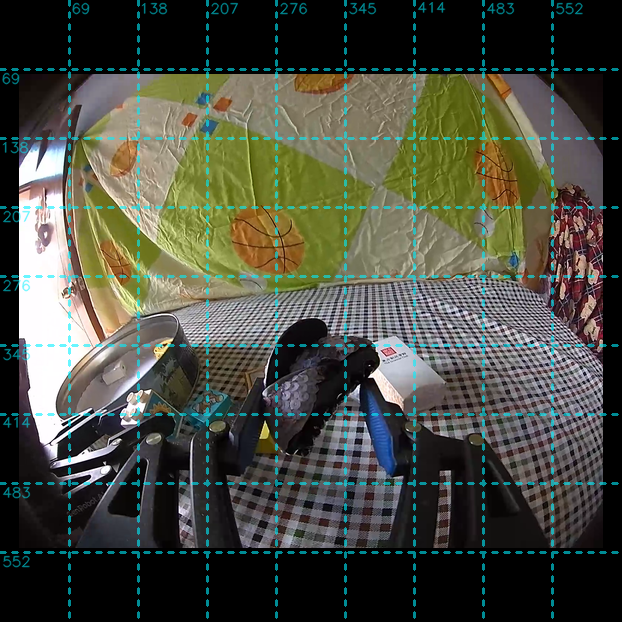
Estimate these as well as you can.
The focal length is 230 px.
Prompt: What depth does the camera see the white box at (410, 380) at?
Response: 5.9 inches.

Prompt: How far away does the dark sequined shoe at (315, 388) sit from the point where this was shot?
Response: 3.9 inches.

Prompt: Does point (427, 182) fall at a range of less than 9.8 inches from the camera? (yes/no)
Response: No.

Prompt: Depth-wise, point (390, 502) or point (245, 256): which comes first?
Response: Point (390, 502).

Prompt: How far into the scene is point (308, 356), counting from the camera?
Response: 4.4 inches.

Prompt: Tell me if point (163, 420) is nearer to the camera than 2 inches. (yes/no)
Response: No.

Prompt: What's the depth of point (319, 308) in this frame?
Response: 16.2 inches.

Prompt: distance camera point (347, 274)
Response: 18.6 inches.

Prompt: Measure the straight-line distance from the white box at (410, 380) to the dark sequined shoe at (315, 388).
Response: 3.4 inches.

